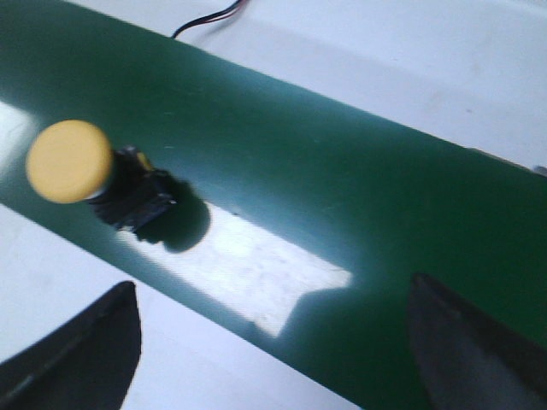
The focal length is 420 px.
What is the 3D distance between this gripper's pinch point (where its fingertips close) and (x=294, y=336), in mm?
112

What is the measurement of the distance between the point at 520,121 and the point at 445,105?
2.03 inches

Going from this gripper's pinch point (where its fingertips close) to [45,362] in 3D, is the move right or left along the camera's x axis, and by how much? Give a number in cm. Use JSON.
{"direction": "left", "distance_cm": 4.3}

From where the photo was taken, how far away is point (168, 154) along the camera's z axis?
25.8 cm

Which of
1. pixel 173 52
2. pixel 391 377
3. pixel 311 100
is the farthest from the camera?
pixel 173 52

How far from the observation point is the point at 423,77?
321 mm

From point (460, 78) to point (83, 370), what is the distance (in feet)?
1.044

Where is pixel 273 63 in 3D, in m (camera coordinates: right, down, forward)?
(0.003, -0.107, 0.342)

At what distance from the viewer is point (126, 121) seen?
0.881 ft

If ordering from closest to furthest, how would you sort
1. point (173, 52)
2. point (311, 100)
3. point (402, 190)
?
point (402, 190), point (311, 100), point (173, 52)

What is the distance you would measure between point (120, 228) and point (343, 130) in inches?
5.62

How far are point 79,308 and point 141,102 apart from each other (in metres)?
0.164

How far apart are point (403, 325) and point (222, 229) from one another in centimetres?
10.9

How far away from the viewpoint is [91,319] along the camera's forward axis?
9.1cm

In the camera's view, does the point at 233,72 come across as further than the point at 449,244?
Yes

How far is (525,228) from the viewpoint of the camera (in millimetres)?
218

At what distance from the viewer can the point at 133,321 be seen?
107 millimetres

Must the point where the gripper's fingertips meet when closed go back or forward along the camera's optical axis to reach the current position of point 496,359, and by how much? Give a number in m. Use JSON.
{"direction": "back", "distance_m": 0.043}

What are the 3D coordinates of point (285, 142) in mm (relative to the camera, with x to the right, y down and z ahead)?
(8, -31, 248)

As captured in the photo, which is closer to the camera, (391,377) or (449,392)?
(449,392)

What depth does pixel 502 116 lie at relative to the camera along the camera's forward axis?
0.304m

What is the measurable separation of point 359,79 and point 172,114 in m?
0.151

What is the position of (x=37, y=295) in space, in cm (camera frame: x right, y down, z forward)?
(-17.9, 7.7, 32.6)

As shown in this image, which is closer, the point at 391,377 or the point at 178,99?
the point at 391,377

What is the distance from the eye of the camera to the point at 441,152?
0.233 meters

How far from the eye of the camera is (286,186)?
0.241m

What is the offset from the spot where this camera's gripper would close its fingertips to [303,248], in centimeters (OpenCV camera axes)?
(1.5, -0.2, 11.4)
